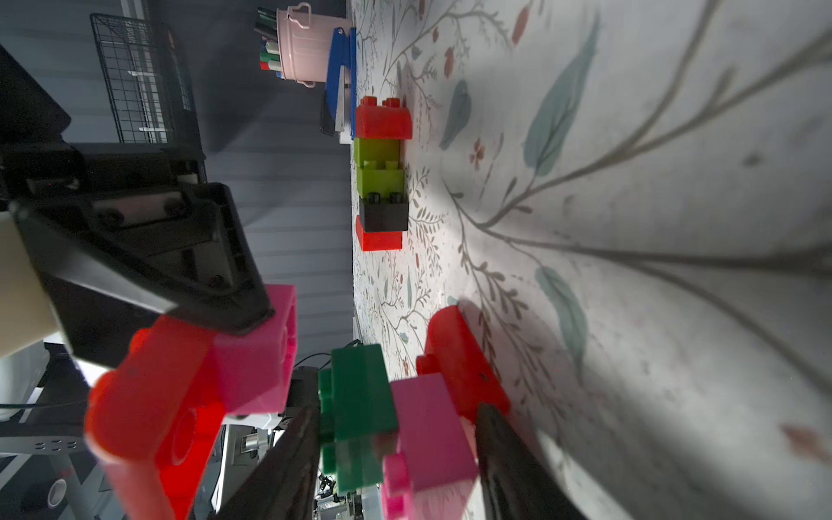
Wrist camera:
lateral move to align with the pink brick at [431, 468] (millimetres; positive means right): +8
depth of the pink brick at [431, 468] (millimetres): 82
